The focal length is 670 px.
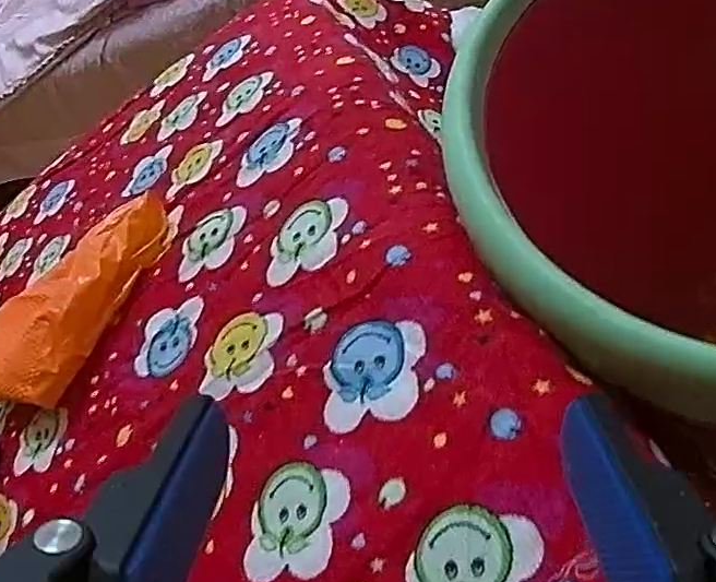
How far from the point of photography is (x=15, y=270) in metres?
0.416

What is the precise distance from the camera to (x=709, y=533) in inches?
2.93

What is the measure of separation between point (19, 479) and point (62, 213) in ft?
0.677

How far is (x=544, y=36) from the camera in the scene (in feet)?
0.839

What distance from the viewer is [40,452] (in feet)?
0.921

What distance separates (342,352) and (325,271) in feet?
0.120

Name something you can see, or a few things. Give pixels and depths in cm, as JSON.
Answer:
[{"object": "orange bag", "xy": [69, 312], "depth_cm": 28.4}]

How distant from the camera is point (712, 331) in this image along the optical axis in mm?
356

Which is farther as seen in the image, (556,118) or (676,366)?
(556,118)

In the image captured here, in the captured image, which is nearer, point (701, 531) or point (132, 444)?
point (701, 531)

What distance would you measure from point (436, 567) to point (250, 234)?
16.7 centimetres

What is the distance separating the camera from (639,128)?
0.975 ft

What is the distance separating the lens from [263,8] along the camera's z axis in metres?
0.435

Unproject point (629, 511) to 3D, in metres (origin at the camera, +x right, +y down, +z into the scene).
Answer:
(0.037, 0.031, 0.083)

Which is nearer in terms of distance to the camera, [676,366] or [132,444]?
[676,366]

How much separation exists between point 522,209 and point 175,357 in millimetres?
148

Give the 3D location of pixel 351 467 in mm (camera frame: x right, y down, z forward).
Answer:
(-2, 51, 189)

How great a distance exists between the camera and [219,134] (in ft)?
1.163
